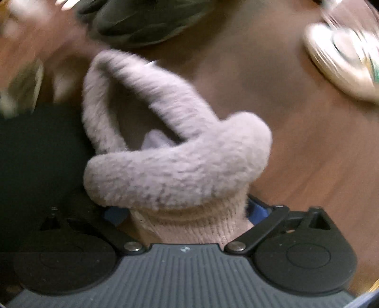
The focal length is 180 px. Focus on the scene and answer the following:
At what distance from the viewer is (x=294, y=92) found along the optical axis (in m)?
0.19

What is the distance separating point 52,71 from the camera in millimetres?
211

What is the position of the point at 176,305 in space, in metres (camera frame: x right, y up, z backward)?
(-0.003, -0.038, -0.033)

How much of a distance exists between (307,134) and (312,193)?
0.08m

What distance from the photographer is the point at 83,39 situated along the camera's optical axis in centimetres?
20.6

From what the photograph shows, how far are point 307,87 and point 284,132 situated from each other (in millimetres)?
78

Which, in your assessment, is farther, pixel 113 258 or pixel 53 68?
pixel 53 68

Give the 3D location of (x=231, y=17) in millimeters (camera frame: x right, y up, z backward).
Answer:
(63, 196, -191)

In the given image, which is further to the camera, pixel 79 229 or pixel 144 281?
pixel 79 229

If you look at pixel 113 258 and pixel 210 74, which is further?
pixel 210 74

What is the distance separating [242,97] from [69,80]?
0.25 metres

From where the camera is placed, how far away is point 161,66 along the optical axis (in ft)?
0.66

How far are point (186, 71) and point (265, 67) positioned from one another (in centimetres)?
10.1

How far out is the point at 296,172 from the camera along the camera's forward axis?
7.46 inches

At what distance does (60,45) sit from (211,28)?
0.26 metres

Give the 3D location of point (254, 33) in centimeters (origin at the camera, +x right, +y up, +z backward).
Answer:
(9.2, 16.8, -18.9)

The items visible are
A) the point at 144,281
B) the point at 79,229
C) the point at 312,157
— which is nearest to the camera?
the point at 144,281

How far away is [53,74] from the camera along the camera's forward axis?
0.21 meters

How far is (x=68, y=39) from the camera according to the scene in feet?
0.68

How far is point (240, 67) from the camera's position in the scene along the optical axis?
0.19 m

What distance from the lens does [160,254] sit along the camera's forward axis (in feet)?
0.17

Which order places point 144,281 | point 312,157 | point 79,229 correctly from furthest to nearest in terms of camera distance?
point 312,157 > point 79,229 > point 144,281

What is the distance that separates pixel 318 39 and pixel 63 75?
1.277ft
